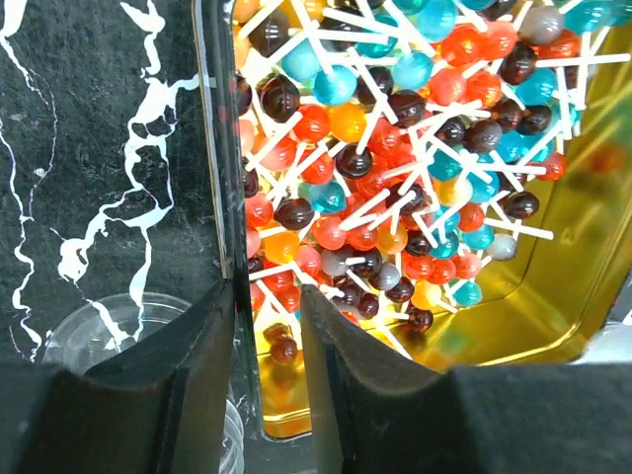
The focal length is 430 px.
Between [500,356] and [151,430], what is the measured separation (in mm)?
191

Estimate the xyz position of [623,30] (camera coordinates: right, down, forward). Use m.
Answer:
(0.116, -0.078, 0.173)

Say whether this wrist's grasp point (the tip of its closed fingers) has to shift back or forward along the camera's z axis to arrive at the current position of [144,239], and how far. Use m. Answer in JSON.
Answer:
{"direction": "forward", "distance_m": 0.020}

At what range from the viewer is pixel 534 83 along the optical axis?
0.173 meters

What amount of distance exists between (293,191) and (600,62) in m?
0.130

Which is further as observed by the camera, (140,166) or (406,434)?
(140,166)

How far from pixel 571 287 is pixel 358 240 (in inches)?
4.23

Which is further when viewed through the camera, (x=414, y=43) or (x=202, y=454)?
(x=414, y=43)

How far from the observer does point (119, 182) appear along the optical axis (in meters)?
0.153

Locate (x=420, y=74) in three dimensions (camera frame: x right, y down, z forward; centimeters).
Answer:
(3.5, -5.6, 15.1)

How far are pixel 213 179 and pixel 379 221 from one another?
7.0cm

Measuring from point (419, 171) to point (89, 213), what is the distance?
12.8 centimetres

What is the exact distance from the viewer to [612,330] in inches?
12.76

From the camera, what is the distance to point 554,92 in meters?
0.177

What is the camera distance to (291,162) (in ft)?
0.511

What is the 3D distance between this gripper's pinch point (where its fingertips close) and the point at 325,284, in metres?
0.051

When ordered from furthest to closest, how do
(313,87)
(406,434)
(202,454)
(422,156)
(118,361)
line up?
(422,156)
(313,87)
(202,454)
(118,361)
(406,434)

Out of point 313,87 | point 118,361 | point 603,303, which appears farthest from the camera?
point 603,303

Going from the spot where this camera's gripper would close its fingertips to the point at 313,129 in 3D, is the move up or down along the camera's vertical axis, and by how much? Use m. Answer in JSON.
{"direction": "up", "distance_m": 0.057}

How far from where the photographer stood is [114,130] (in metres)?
0.143

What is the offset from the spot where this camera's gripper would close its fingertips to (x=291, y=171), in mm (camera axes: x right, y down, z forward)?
(8, -43, 10)

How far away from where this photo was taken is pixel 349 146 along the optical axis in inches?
6.38

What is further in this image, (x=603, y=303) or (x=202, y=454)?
(x=603, y=303)

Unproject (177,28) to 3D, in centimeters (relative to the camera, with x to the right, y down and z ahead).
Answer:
(-4.5, -6.8, 13.5)

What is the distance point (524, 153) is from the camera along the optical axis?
18.7 centimetres

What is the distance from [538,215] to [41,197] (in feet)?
0.721

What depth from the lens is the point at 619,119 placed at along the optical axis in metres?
0.182
